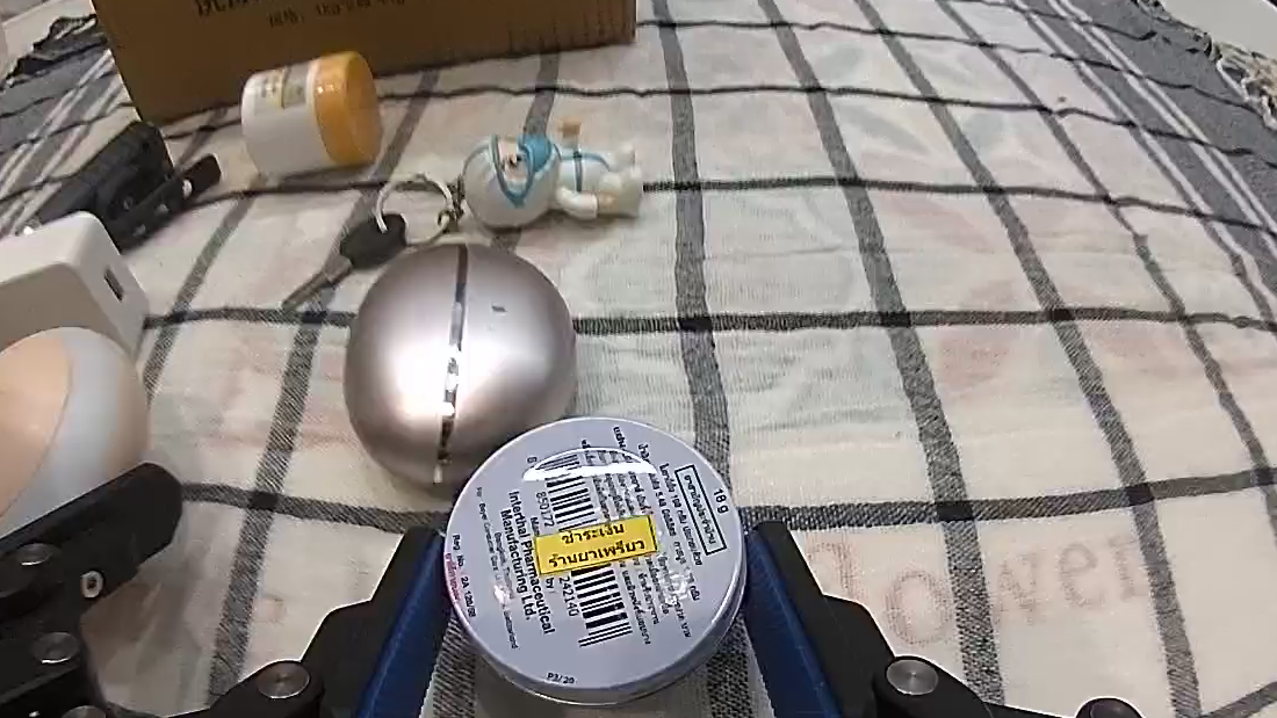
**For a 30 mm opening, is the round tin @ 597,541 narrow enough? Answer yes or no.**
No.

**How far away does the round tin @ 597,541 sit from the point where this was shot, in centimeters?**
11.1

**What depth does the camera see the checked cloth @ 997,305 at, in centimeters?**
17.8

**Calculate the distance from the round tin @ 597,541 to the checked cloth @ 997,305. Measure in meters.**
0.139

